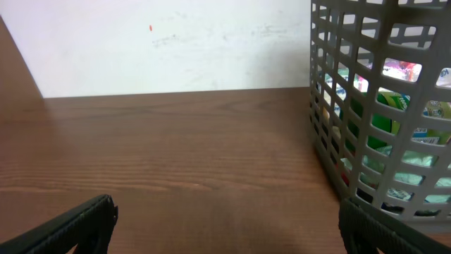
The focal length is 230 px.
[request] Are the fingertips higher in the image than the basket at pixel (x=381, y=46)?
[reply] no
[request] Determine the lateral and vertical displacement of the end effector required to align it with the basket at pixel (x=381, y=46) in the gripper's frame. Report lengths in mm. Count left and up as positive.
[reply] -109, 53
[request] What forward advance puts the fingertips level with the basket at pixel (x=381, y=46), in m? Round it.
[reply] 0.10
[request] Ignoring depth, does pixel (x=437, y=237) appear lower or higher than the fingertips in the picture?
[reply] lower
